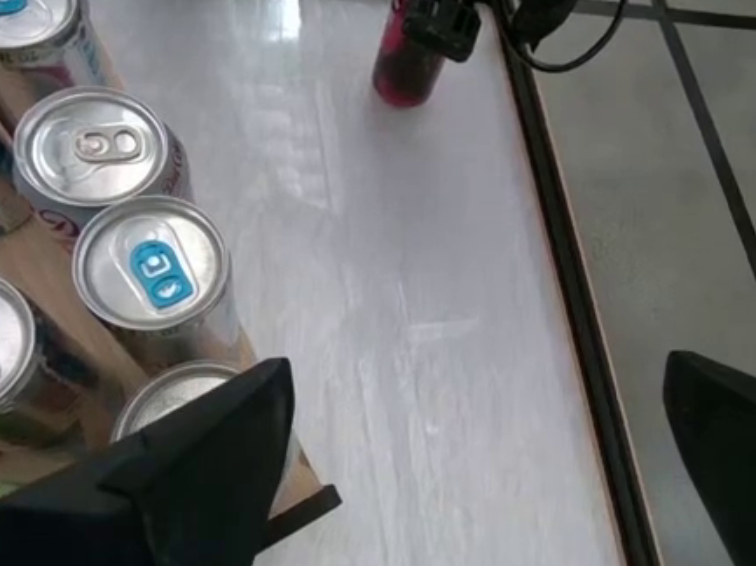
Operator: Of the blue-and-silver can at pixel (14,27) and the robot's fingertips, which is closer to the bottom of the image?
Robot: the robot's fingertips
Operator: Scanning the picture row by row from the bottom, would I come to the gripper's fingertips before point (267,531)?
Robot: no
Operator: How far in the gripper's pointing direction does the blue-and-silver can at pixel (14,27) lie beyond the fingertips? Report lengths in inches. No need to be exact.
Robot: 6
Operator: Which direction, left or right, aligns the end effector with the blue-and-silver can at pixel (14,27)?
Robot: left
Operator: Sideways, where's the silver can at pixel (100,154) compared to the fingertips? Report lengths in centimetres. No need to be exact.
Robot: left: 14
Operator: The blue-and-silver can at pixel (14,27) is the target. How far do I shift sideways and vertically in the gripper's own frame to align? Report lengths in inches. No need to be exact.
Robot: left: 7, up: 3
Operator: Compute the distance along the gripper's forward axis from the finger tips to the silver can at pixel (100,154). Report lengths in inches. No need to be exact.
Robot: 5
